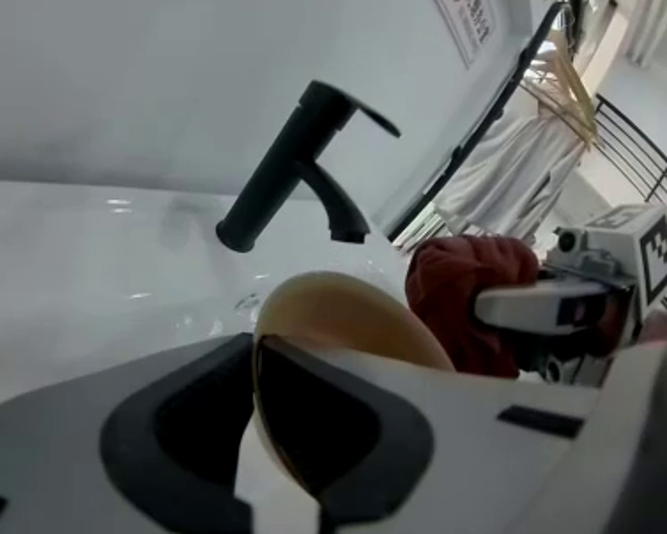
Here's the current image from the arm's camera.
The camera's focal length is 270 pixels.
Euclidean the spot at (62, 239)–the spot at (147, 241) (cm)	7.3
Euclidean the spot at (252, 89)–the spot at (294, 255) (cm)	20.3
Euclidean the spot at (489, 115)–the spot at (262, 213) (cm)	65.1
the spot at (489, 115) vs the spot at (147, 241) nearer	spot at (147, 241)
